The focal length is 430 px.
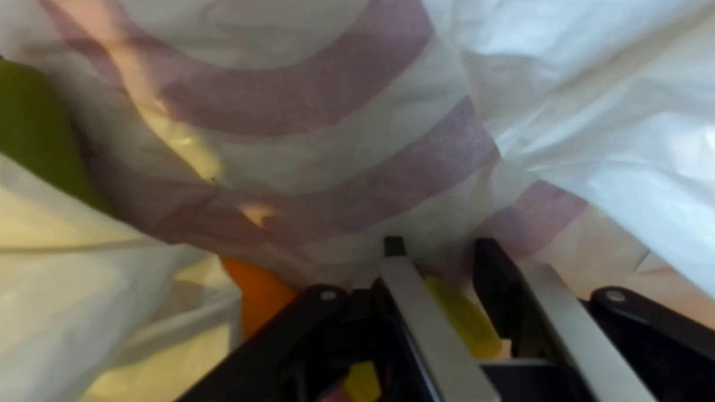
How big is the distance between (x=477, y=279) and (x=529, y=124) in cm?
6.3

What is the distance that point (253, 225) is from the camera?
0.171 metres

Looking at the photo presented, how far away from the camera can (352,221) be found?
0.169 metres

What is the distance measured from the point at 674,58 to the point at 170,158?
0.532 ft

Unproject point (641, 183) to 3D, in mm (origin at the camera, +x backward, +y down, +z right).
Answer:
(-132, -6, 88)

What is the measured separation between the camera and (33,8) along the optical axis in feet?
0.450

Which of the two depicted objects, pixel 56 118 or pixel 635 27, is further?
pixel 56 118

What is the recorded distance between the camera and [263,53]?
14.2cm

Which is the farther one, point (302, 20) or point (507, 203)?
point (507, 203)

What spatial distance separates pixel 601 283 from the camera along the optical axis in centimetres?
17.6

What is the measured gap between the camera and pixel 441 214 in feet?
0.541

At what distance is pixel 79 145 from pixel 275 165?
2.80 inches

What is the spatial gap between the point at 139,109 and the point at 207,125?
0.024 m

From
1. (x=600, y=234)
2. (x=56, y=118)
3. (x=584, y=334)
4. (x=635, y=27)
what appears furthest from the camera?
(x=600, y=234)

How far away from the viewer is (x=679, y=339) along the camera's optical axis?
0.101 metres

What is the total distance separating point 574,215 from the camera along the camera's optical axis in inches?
6.26

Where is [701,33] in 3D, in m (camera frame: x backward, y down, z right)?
(-0.114, -0.045, 0.092)

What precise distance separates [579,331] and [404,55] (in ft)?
0.311

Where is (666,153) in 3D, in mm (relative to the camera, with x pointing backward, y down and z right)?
(-125, -14, 91)

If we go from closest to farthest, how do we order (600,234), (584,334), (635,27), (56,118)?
(584,334) < (635,27) < (56,118) < (600,234)

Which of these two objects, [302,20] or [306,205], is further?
[306,205]

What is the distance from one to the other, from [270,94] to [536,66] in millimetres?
86

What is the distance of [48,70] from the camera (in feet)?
0.479
